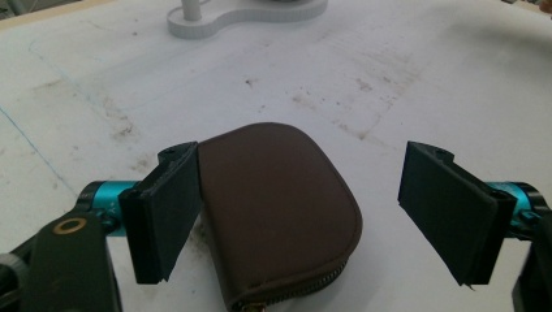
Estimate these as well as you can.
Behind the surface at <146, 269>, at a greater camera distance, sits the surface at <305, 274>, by 5 cm.
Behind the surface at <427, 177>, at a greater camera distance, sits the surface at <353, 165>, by 13 cm.
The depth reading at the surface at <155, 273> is 7 cm.
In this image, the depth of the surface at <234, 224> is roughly 14 cm.
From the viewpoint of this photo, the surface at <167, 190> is 8 cm away.
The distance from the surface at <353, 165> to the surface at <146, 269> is 17 cm.
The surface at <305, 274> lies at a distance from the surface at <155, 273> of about 7 cm.
